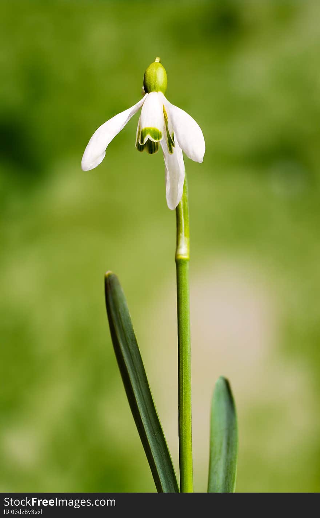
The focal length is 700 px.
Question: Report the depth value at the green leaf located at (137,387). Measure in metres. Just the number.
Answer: 0.158

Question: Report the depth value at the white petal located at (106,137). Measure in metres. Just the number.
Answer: 0.145

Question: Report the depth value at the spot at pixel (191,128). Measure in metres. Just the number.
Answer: 0.143

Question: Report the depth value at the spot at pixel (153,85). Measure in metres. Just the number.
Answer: 0.149

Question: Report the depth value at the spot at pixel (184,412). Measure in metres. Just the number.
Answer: 0.150

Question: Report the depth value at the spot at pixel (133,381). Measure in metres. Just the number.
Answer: 0.158

